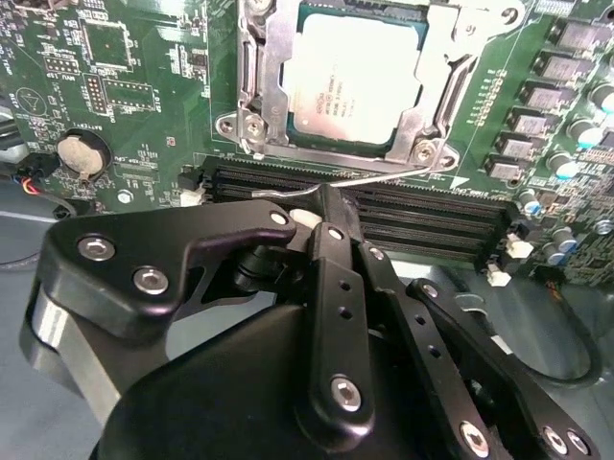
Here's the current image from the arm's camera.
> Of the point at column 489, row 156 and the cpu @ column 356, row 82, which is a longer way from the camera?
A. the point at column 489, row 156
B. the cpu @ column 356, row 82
A
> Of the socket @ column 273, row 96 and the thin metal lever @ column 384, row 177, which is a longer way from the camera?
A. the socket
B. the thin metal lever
B
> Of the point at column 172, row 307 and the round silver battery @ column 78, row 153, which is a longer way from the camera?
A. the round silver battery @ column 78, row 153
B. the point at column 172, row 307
A
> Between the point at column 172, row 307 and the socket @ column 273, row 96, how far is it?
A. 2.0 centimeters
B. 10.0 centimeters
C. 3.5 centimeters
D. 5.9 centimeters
B
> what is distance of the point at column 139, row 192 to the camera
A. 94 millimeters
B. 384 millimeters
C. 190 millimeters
C
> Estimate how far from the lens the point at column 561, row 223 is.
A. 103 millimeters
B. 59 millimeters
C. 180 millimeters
C
